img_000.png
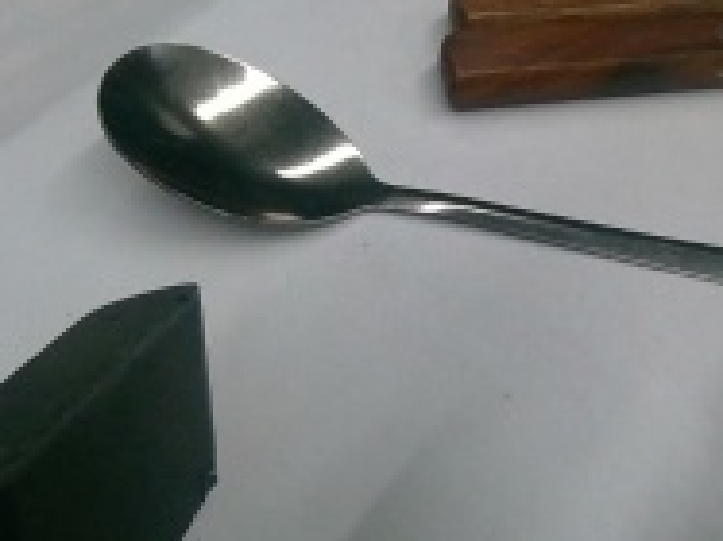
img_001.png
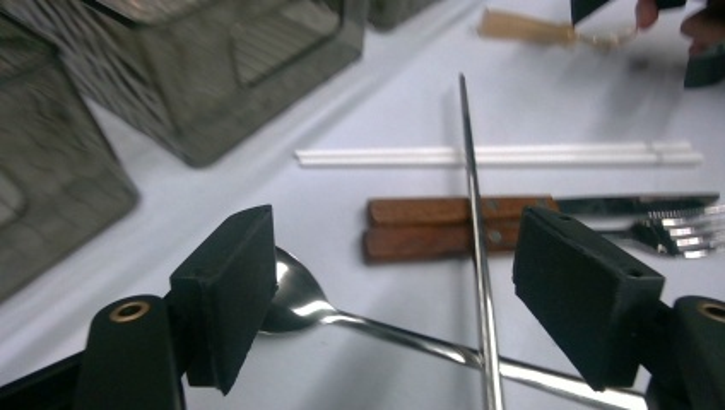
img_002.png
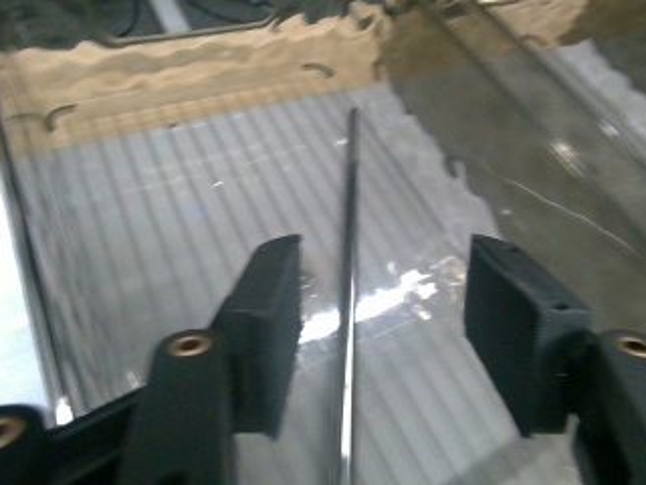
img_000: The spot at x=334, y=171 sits 162 mm from the camera.
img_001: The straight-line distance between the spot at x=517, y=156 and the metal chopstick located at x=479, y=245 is 80 mm.
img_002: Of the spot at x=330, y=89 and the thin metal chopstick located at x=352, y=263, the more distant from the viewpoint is the spot at x=330, y=89.
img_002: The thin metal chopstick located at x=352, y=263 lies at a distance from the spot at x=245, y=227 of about 50 mm.
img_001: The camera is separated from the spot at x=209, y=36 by 152 mm.
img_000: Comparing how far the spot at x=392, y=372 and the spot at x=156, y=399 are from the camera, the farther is the spot at x=392, y=372.
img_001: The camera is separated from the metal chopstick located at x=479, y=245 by 169 mm.
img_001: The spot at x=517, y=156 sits 221 mm from the camera.
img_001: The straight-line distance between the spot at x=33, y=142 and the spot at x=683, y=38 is 470 mm.
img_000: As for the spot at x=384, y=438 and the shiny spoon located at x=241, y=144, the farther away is the shiny spoon located at x=241, y=144.
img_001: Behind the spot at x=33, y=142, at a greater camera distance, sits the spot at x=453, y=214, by 52 mm.
